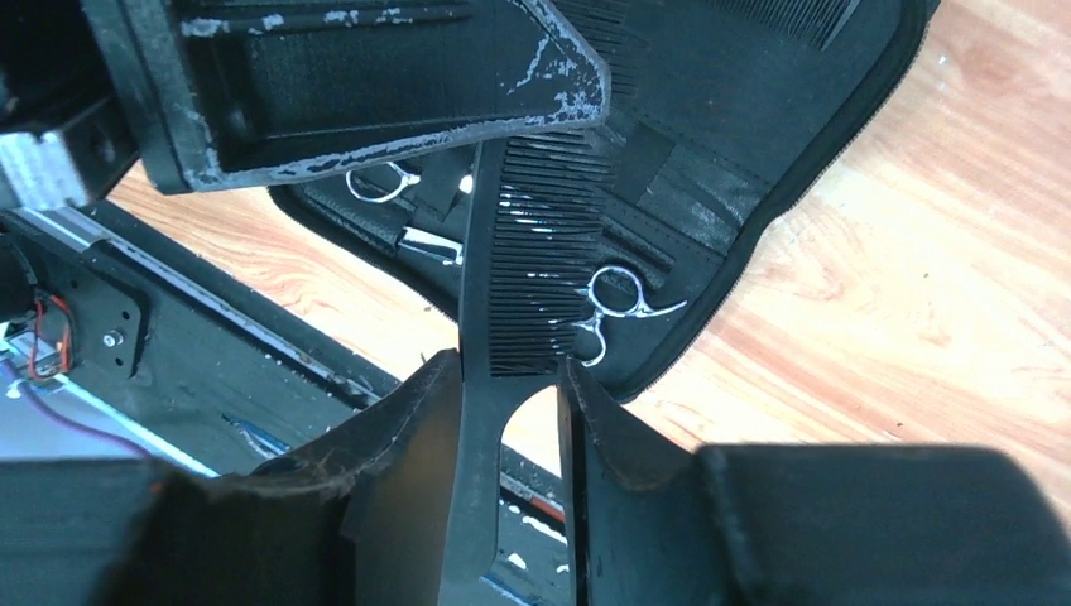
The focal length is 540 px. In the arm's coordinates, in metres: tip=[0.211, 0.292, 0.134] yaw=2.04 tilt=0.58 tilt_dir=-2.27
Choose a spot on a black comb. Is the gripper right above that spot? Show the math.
Black comb: pixel (548, 188)
Spot straight below the gripper: (577, 261)
Error right in the image ≈ -0.014 m
Error up in the image ≈ 0.032 m
Image right, in the arm's axes = (cos(yaw), sin(yaw)) = (cos(2.04), sin(2.04)) = (-0.452, 0.892)
Image up, in the arm's axes = (-sin(yaw), cos(yaw)) = (-0.892, -0.452)
Move = error right · image right + error up · image up = -0.014 · (-0.452, 0.892) + 0.032 · (-0.892, -0.452) = (-0.022, -0.027) m
Target = tip + move = (0.211, 0.292) + (-0.022, -0.027) = (0.189, 0.265) m
Length of the move = √((-0.022)² + (-0.027)²) = 0.035 m
Lined up (within 0.02 m)? 0.035 ≥ 0.02, so no
